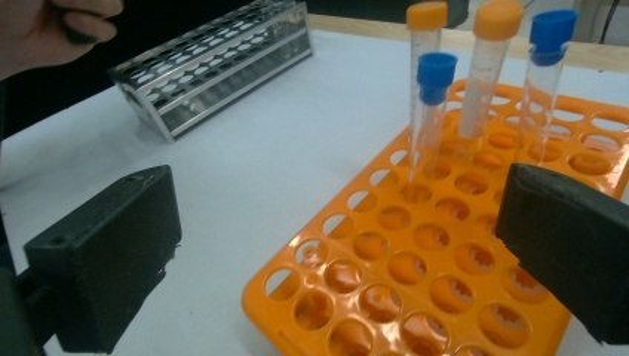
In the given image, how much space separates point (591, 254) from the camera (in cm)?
6.4

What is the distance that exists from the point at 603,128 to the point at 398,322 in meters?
0.195

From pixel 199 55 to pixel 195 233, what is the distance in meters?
0.208

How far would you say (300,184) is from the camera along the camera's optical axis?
28.5 centimetres

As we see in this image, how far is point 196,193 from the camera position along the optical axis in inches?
11.98

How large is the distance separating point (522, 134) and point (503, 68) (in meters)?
0.218

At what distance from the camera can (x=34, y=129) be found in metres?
0.477

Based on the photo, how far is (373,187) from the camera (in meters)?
0.199

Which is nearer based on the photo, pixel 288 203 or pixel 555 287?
pixel 555 287

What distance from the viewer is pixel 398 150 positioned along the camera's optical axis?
223 mm

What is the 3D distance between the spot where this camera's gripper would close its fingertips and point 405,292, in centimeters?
6.7

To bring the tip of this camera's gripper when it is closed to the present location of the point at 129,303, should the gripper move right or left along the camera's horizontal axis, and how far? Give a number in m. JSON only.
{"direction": "left", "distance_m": 0.048}

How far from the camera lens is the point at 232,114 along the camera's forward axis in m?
0.395

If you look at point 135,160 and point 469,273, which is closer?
point 469,273

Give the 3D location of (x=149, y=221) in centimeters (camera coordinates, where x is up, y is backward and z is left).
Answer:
(-1.0, -7.4, 3.8)

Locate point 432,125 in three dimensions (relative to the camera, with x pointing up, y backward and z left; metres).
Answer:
(0.026, -0.159, -0.059)

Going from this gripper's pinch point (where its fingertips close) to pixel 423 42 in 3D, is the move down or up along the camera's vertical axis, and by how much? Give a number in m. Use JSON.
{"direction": "up", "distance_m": 0.082}

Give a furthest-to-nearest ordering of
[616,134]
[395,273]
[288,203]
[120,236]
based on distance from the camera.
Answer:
1. [288,203]
2. [616,134]
3. [395,273]
4. [120,236]

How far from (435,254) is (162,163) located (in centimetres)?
30.1

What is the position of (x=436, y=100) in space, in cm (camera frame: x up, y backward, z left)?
(3.5, -14.6, -5.6)

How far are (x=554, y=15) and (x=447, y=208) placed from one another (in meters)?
0.101

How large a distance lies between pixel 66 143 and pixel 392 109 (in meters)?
0.424

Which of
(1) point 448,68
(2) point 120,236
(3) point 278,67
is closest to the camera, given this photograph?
(2) point 120,236

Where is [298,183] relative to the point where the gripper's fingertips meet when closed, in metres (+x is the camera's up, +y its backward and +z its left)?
(0.002, -0.175, 0.022)

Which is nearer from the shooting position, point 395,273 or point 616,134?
point 395,273

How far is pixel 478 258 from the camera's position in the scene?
157mm

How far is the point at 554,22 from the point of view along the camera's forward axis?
0.135m
